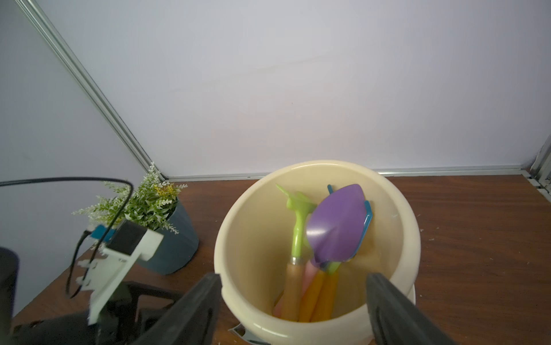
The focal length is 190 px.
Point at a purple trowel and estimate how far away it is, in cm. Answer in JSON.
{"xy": [337, 225], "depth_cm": 26.2}
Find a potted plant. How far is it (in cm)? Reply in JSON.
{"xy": [153, 209], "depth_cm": 36.8}
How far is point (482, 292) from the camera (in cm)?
28.5
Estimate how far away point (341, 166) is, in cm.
28.7
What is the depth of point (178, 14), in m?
0.439
